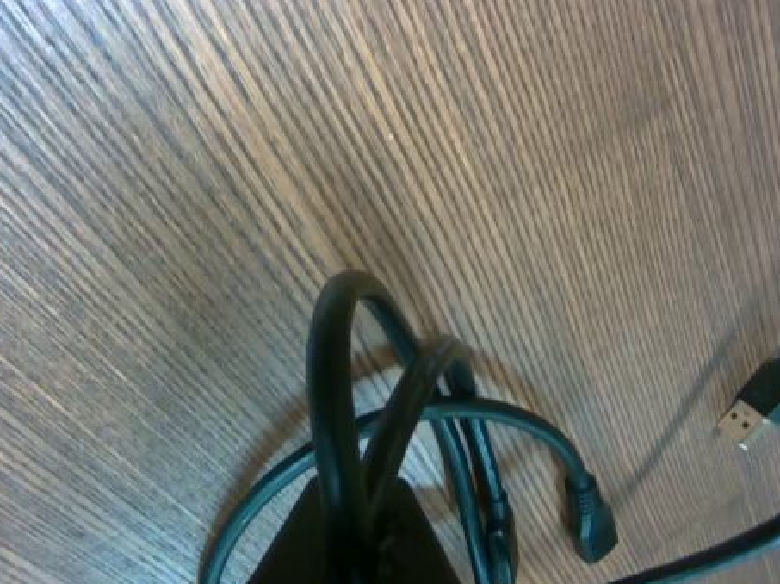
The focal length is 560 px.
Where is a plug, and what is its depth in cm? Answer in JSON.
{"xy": [591, 524], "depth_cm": 18.9}
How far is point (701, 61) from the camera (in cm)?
13.9
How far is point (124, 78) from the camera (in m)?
0.10
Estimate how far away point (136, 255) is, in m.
0.12
